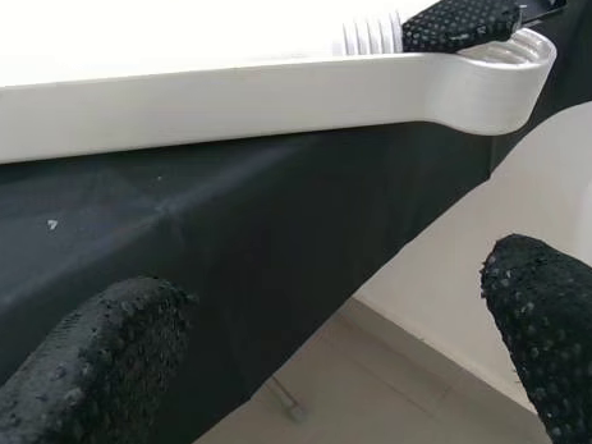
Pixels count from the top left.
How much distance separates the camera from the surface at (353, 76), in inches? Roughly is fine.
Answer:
9 inches
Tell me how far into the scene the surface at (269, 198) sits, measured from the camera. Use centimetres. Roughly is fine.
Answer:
23 centimetres
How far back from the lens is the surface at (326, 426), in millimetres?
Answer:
854 millimetres
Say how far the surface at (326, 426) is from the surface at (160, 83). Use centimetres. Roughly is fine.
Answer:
75 centimetres
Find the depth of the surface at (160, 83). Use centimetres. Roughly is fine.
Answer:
22 centimetres
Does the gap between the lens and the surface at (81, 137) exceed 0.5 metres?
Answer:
No
